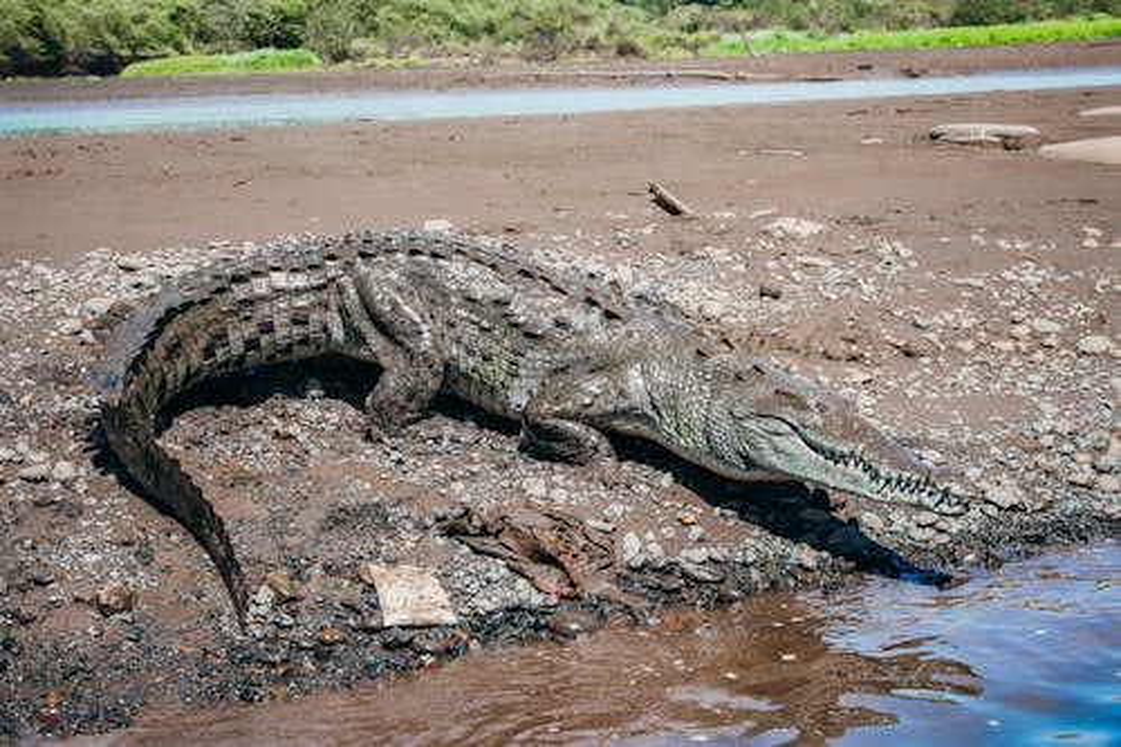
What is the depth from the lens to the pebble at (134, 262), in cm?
780.9
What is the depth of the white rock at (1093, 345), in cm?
718.8
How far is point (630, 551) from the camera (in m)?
4.980
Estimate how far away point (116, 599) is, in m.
4.363
